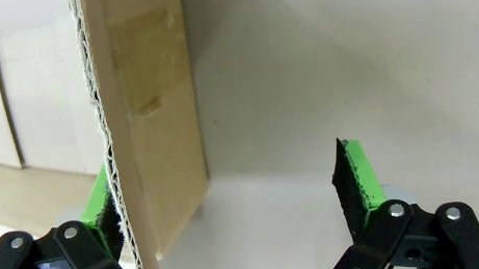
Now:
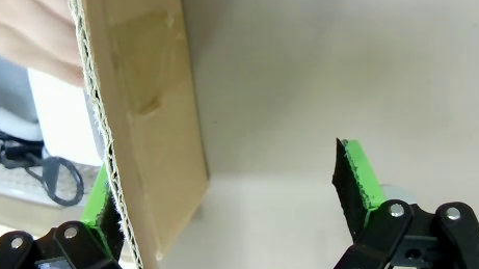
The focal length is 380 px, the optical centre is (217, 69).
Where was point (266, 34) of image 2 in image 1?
[266, 34]
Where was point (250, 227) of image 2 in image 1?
[250, 228]
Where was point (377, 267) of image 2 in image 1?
on the gripper
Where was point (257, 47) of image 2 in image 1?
[257, 47]
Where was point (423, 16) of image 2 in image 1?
[423, 16]
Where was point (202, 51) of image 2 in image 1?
[201, 51]
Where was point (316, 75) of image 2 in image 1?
[316, 75]
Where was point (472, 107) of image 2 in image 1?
[472, 107]
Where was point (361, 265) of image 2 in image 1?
on the gripper
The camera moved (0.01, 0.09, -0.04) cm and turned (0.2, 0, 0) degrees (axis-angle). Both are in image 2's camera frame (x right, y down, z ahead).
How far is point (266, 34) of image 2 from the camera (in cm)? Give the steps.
Match in image 1: (266, 34)
Lens distortion: small
Without the rotation = (266, 34) rotated by (-0.2, 0, 0) degrees = (266, 35)
Parallax in y = 35 - 34 = 1 px, too small to triangulate
Depth by eye ≈ 26.9 cm
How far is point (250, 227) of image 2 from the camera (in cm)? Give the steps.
Match in image 1: (250, 228)
Lens distortion: too large to triangulate
Depth by eye ≈ 31.4 cm
